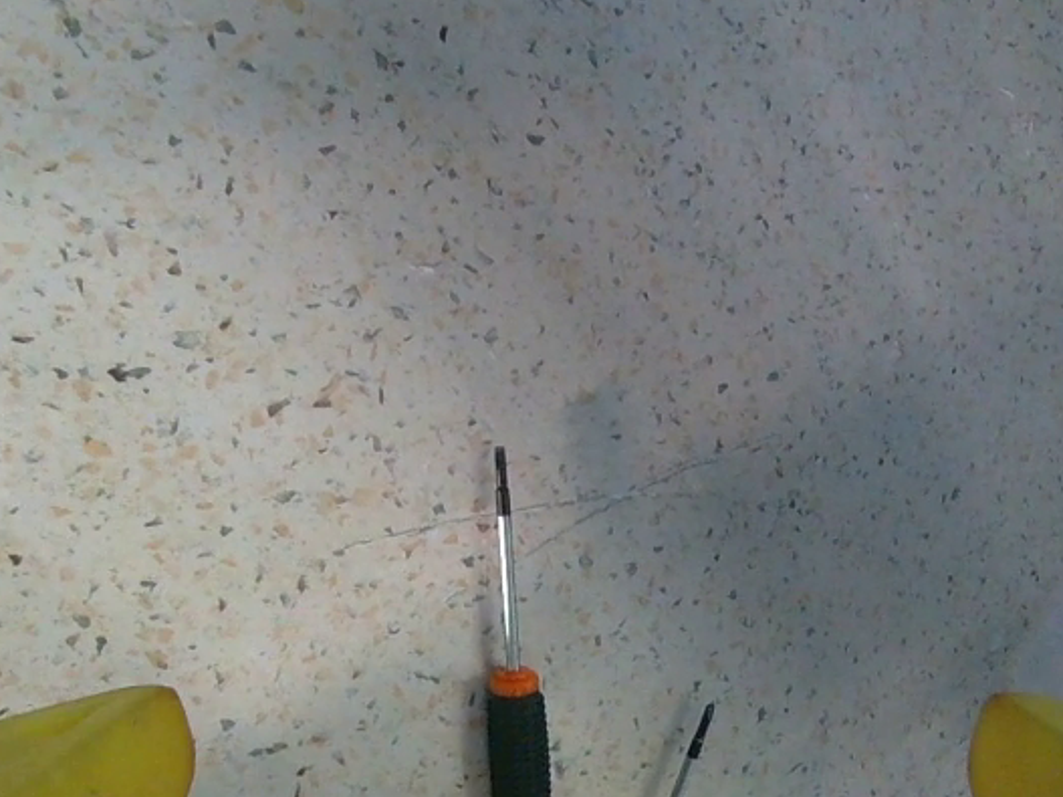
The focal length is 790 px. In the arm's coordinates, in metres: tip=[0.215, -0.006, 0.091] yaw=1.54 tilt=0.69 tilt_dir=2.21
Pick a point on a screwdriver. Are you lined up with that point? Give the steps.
Screwdriver: at (515, 699)
Going straight down, the gripper lands at: (363, 587)
Gap right in the picture: about 0.030 m
Gap up in the picture: about -0.027 m
Picture right, in the arm's axes = (cos(yaw), sin(yaw)) = (cos(1.54), sin(1.54)) = (0.031, 1.000)
Picture up, in the arm's axes = (-sin(yaw), cos(yaw)) = (-1.000, 0.031)
Move = gap right * picture right + gap up * picture up = 0.030 * (0.031, 1.000) + (-0.027) * (-1.000, 0.031) = (0.028, 0.029) m
New position = tip + move = (0.215, -0.006) + (0.028, 0.029) = (0.243, 0.023) m
Length of the move = sqrt(0.028^2 + 0.029^2) = 0.040 m
Lined up (within 0.02 m)? 0.040 >= 0.02, so no
